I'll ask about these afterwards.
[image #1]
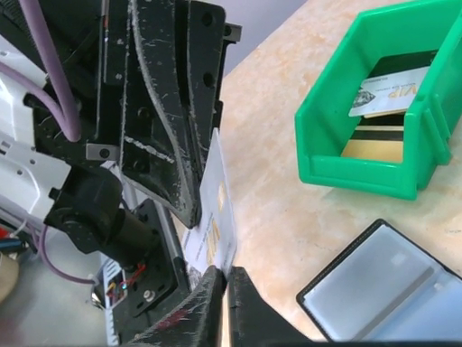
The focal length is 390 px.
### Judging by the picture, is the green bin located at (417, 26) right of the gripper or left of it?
right

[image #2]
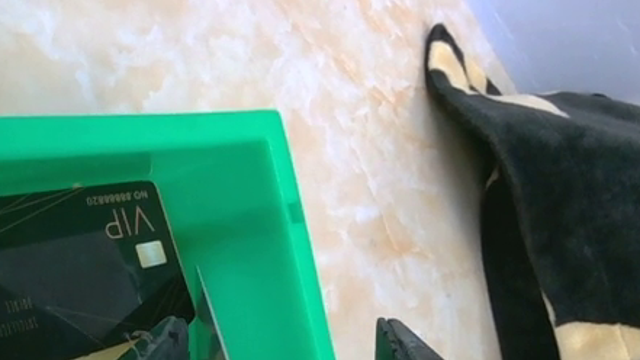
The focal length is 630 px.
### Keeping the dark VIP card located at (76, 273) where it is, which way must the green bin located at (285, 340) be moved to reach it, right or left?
left

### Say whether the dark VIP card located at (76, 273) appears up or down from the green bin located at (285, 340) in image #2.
up

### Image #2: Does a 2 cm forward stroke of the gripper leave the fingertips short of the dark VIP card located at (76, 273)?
yep

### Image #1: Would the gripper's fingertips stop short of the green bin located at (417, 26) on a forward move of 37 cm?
nope

